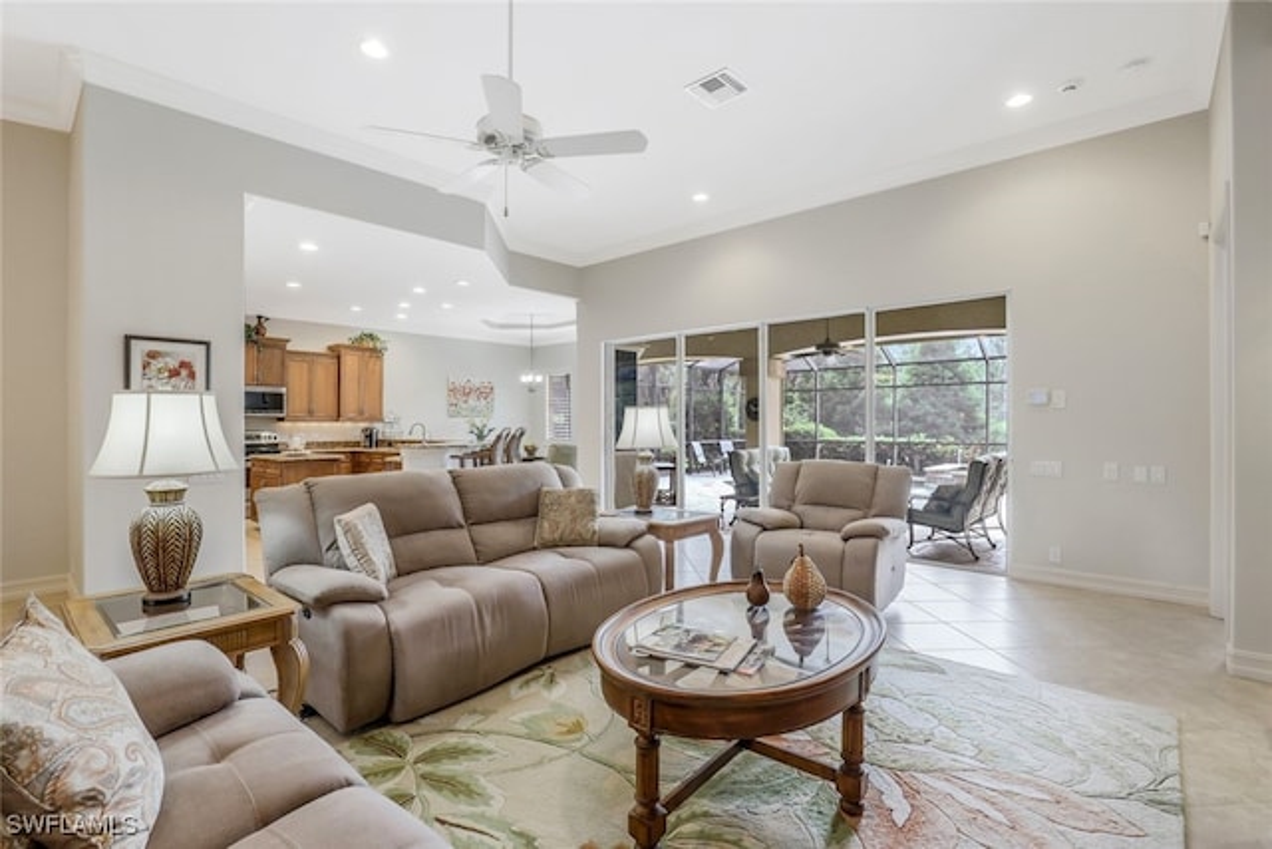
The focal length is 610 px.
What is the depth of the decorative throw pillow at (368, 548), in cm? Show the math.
Endpoints: (359, 506), (384, 585)
Real size ≈ 38.7 cm
Apparent size = √((384 − 359)² + (585 − 506)²) = 83 px
Depth = focal length × real size ÷ apparent size = 610 × 38.7 ÷ 83 = 284.4 cm
